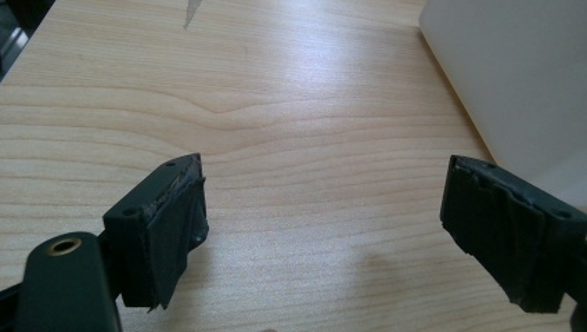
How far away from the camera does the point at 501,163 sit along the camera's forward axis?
0.185 m

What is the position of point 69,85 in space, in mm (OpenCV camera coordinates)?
(-123, -45, 163)

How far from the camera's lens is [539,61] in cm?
16.0

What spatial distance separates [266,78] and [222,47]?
40 mm

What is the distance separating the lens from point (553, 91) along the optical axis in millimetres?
154

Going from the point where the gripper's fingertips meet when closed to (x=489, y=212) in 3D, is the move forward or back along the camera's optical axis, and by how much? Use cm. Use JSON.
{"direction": "back", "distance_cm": 3.0}

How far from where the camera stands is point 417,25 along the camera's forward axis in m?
0.277

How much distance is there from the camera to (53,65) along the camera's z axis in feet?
0.552

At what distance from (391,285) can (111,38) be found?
217mm

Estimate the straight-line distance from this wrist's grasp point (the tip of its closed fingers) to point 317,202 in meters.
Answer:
0.044

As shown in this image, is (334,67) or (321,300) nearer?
(321,300)

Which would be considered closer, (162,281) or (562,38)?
(162,281)

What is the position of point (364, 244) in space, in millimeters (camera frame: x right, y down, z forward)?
(35, 38, 148)

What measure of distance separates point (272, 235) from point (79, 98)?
0.416ft

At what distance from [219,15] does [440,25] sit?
0.169 metres

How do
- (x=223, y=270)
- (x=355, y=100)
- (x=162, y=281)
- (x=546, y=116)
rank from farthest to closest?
1. (x=355, y=100)
2. (x=546, y=116)
3. (x=223, y=270)
4. (x=162, y=281)

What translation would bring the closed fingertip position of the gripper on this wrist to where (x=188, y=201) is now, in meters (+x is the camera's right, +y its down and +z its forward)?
(-0.039, 0.002, -0.029)

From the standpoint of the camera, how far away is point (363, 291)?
135 mm

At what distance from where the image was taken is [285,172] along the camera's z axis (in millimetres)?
162

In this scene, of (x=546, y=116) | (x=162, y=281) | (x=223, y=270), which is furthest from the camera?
(x=546, y=116)

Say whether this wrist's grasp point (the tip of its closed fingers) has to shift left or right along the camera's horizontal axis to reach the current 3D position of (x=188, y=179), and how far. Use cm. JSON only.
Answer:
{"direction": "left", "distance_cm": 4.0}

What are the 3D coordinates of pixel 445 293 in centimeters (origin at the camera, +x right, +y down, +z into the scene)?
(7.1, 6.0, 14.1)

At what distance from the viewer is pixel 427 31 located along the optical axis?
9.61 inches

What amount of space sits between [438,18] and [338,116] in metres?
0.124

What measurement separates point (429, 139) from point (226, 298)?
0.157 m

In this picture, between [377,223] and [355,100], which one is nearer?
[377,223]

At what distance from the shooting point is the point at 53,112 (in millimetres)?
152
